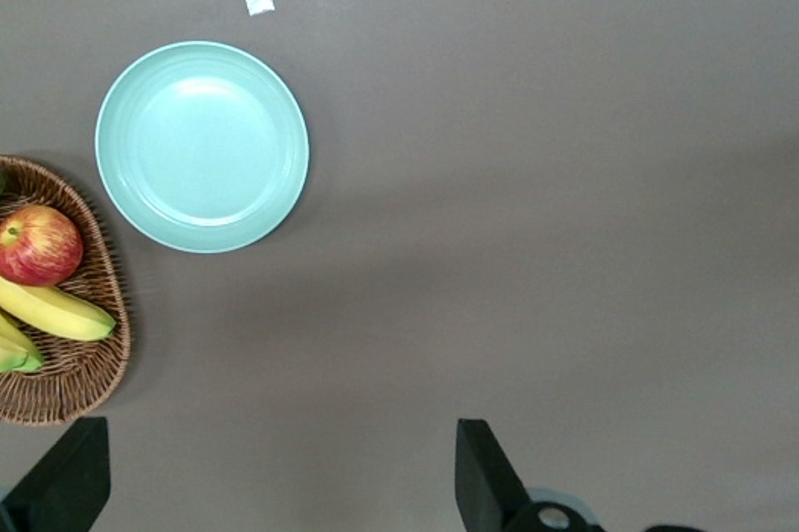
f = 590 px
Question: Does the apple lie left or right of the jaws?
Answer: left

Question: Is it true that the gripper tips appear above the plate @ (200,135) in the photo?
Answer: no

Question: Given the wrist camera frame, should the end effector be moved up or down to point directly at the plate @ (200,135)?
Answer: up

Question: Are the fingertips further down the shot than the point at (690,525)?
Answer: no

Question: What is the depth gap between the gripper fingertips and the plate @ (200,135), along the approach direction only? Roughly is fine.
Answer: about 41 centimetres

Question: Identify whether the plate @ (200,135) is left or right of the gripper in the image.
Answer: left

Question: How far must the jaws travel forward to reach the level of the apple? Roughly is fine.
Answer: about 35 centimetres

